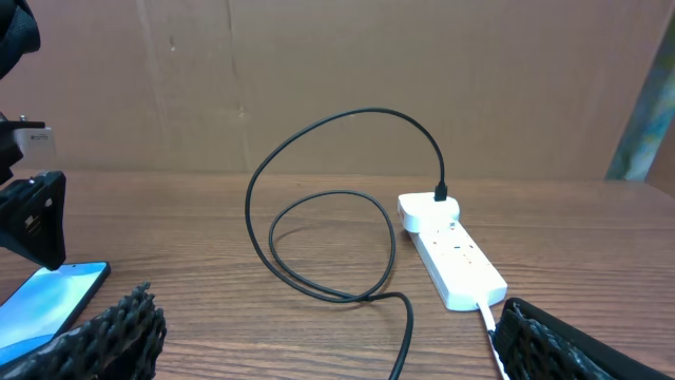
**Give the along-axis distance from the fingertip plane to the phone at pixel [40, 310].**
17.1 cm.

**How far to the left or right of where the gripper is pointing is the phone at pixel [40, 310]?**
Left 28.0 cm.

